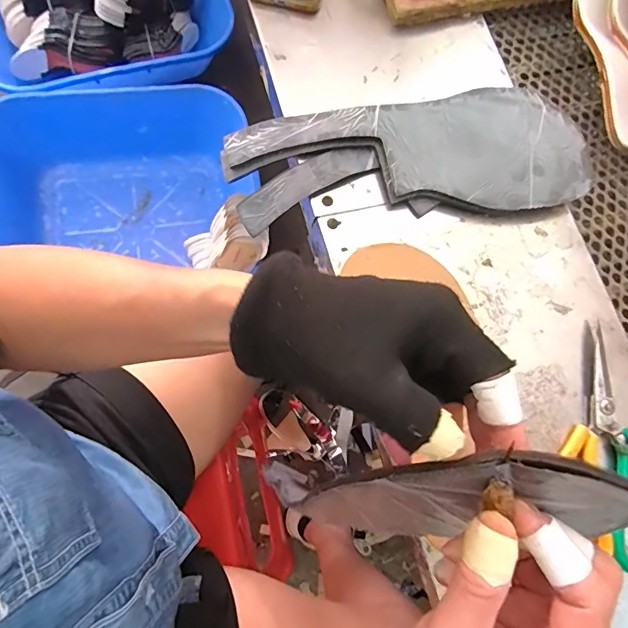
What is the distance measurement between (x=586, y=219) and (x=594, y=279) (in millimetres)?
76

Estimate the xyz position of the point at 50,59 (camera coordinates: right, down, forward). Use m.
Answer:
(-0.658, -0.636, 1.126)

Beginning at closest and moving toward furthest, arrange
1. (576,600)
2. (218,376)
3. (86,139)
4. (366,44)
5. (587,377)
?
(576,600), (587,377), (366,44), (218,376), (86,139)

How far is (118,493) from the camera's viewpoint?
1.097ft

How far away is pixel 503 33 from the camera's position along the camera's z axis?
491 mm

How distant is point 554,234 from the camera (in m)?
0.416

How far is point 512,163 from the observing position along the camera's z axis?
1.340ft

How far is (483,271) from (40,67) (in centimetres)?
124.5

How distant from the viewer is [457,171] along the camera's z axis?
407mm

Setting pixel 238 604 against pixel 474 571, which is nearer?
pixel 474 571

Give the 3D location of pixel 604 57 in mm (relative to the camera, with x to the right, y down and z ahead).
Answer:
(296, -260, 458)

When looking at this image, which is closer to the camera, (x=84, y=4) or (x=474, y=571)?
(x=474, y=571)

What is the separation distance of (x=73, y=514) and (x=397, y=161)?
355mm

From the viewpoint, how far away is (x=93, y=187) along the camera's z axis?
1113 millimetres

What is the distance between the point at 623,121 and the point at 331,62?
0.978ft

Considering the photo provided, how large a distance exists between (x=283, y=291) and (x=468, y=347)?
81 mm

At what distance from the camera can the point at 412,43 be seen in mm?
464

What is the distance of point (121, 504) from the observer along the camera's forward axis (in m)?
0.326

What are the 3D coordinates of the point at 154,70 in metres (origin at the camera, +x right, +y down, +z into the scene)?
(-0.382, -0.586, 1.082)

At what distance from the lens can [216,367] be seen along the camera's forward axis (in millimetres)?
521

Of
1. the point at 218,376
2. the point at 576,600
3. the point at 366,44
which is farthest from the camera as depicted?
the point at 218,376

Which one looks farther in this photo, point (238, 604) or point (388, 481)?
point (238, 604)

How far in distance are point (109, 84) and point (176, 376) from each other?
0.892 metres
